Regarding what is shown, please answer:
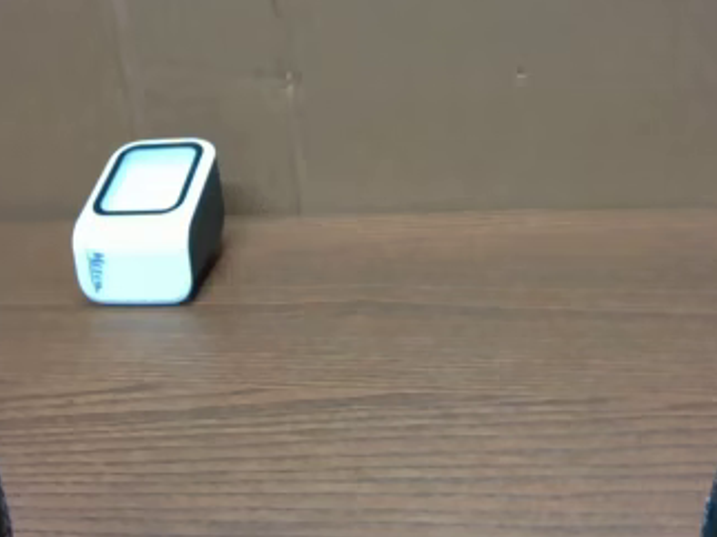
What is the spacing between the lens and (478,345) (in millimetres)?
450

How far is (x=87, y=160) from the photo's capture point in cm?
67.7

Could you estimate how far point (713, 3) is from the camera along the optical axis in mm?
526

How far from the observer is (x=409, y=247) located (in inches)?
22.73

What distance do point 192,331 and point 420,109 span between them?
0.264m

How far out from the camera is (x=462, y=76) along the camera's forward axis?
1.908 ft

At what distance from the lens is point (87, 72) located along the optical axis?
0.636 metres

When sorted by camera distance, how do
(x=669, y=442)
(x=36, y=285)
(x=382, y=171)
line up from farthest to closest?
(x=382, y=171) > (x=36, y=285) > (x=669, y=442)

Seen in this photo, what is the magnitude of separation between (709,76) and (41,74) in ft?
1.867

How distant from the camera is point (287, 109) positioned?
2.033 ft

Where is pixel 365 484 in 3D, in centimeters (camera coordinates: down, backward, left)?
(10.5, -35.5, -0.3)

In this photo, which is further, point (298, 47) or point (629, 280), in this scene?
point (298, 47)

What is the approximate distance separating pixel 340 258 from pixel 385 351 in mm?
136

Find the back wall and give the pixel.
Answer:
(538, 21)

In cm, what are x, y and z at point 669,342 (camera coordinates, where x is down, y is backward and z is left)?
(4.4, -43.5, -18.6)

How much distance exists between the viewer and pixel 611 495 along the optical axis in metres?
0.336

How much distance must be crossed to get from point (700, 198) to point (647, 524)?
1.169ft

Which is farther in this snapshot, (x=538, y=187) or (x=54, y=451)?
(x=538, y=187)
